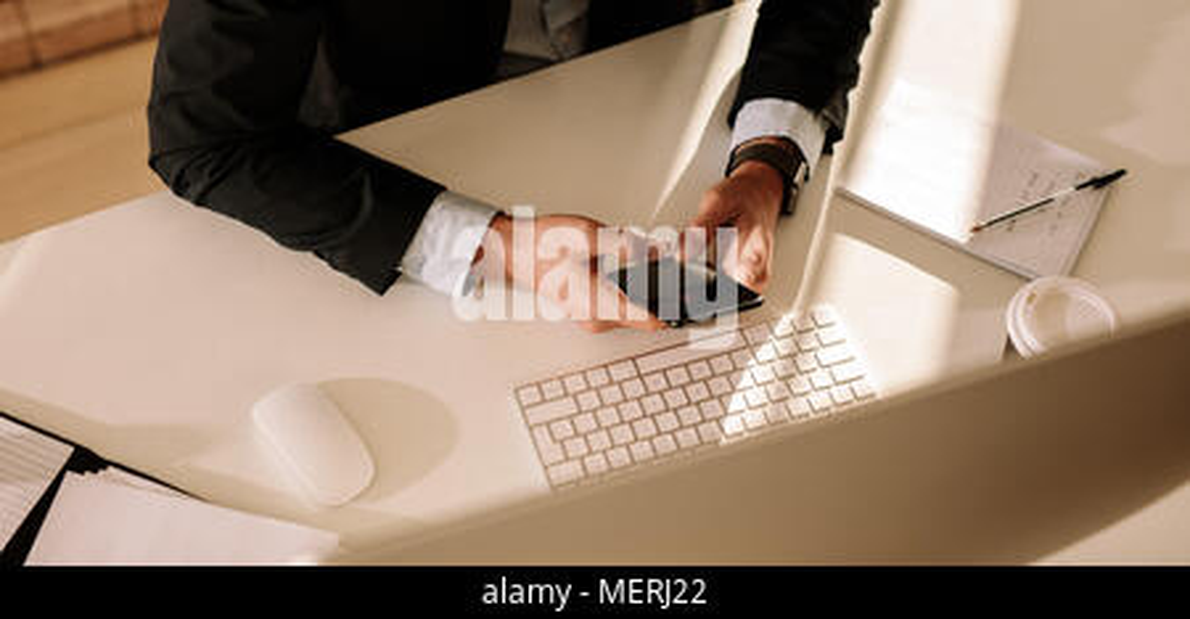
true distance the black smartphone at (683, 292) to the white computer mouse at (316, 443): 314mm
grip width for the white computer mouse: 59mm
the white keyboard measured length: 261mm
far object the paper document at (162, 530) vs the pen: the pen
the black smartphone at (683, 292) longest dimension: 125mm
longest extent of the pen: 141mm
